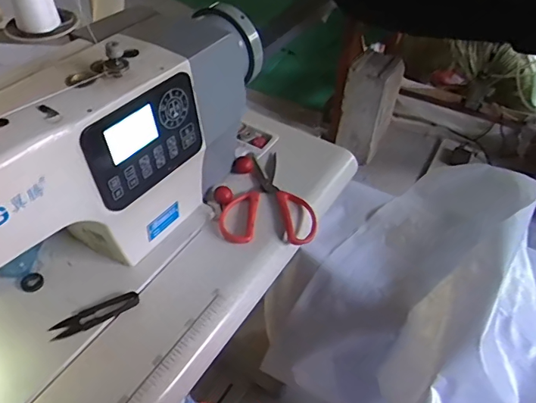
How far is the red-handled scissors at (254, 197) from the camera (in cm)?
68.1
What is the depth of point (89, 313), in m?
0.529
